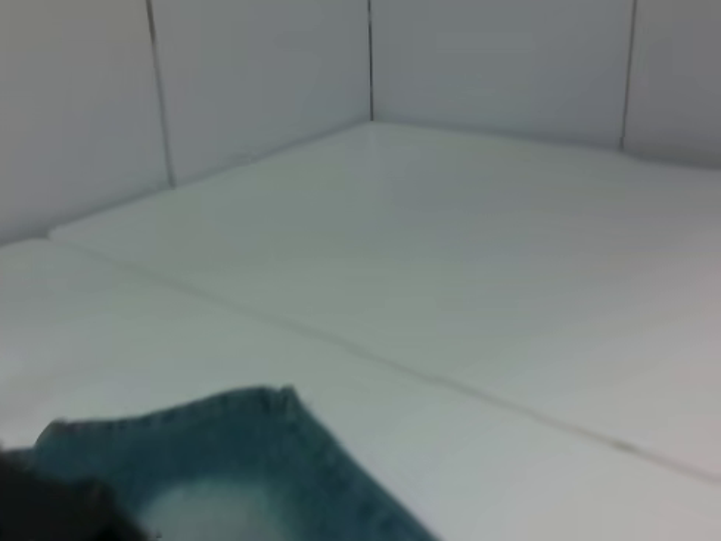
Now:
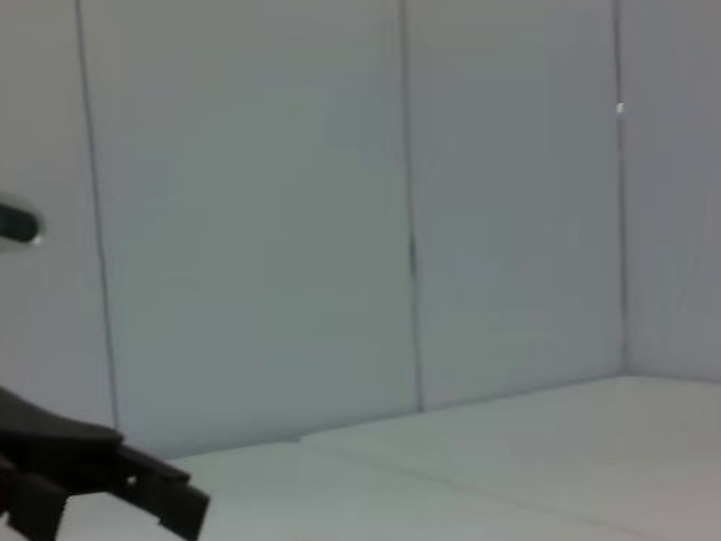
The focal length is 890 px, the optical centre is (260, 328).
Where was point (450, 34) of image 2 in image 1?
out of view
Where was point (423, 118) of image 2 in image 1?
out of view
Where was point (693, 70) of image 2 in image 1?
out of view
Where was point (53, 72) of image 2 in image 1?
out of view
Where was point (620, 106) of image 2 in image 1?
out of view
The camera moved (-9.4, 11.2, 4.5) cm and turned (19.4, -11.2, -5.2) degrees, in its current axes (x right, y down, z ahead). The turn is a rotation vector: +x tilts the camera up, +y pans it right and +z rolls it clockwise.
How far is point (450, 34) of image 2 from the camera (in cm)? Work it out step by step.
Same point in image 1: out of view, so can't triangulate
Depth ≈ 99.4 cm
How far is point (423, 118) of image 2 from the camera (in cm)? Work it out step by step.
Same point in image 1: out of view, so can't triangulate
Depth ≈ 98.8 cm
